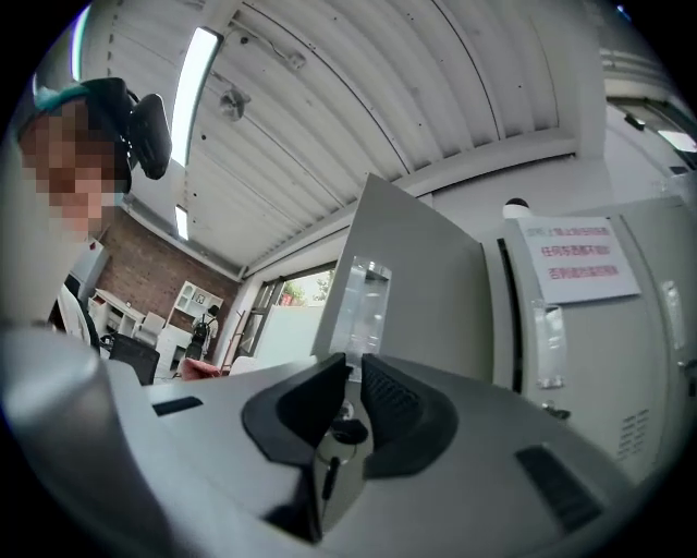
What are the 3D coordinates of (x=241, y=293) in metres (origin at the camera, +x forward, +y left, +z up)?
(3.736, 2.842, -0.473)

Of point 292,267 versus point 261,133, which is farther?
point 292,267

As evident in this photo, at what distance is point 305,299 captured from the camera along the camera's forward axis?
2.266 meters

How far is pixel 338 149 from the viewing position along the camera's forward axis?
1.134m

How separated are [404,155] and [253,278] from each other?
387.6 centimetres

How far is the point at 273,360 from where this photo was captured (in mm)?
2055

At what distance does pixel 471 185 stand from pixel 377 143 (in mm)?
735

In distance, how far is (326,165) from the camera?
1.275 metres

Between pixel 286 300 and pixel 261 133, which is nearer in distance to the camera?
pixel 261 133

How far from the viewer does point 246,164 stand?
4.339 ft

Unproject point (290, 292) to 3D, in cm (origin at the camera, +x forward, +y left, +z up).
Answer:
(270.1, 106.0, -29.7)

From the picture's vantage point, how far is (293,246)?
2213 millimetres

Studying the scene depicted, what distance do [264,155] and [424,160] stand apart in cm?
141.1

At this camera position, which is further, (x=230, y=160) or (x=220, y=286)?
(x=220, y=286)

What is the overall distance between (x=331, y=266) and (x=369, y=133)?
151.8 cm

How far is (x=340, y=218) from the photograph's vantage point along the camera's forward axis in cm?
158.9

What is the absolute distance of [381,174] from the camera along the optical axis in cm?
126.0
